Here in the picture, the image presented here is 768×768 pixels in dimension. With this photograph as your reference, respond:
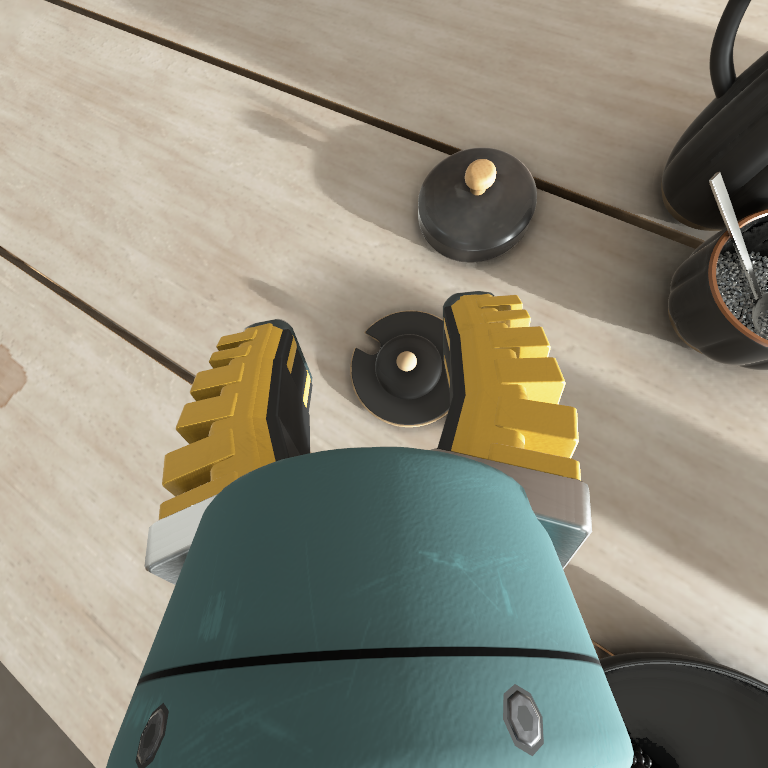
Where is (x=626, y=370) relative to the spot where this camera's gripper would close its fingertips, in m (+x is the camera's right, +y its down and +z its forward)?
(0.177, 0.000, 0.110)

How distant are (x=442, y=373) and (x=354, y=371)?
67 mm

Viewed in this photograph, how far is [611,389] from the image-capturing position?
227 millimetres

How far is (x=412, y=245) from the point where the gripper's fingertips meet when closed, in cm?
18.6

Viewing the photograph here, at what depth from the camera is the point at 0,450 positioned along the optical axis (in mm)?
291

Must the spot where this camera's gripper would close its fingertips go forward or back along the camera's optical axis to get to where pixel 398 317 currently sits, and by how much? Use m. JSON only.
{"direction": "forward", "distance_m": 0.133}

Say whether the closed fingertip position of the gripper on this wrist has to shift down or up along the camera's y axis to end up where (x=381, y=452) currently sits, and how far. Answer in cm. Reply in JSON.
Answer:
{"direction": "down", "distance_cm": 2.0}

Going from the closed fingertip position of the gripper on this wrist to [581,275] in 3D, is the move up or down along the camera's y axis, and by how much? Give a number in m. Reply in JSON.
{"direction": "up", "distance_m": 0.073}

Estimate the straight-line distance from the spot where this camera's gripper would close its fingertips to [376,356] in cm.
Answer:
13.0

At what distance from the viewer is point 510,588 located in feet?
0.122

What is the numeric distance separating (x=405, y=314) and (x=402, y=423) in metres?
0.085

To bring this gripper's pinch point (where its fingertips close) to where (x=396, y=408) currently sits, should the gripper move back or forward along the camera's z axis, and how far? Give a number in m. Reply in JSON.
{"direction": "forward", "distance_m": 0.121}

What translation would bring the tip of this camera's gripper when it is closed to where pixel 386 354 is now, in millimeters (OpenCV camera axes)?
(6, -13, 123)

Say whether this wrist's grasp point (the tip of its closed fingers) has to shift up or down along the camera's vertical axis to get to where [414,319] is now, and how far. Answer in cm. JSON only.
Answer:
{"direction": "up", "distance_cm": 4.1}

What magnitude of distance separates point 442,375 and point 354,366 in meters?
0.068

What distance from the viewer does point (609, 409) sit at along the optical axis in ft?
0.737

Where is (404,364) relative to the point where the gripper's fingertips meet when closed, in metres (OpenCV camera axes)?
(0.019, -0.004, 0.104)

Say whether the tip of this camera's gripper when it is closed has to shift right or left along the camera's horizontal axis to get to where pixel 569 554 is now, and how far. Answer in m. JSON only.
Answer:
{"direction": "right", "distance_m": 0.037}

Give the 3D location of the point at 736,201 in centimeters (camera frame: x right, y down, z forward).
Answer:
(21.9, -11.3, 19.8)

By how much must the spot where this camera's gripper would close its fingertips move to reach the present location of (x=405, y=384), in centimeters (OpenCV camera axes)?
(2.0, 1.0, 11.7)
